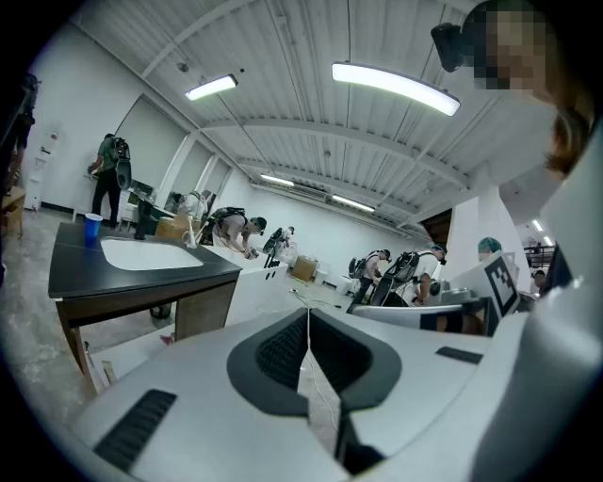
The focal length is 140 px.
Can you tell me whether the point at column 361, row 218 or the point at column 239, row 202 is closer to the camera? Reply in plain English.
The point at column 361, row 218, by the look of it.

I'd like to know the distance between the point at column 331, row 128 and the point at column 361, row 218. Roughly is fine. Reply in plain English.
approx 3.2 metres

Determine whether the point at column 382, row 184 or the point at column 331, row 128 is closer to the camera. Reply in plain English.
The point at column 331, row 128 is closer.

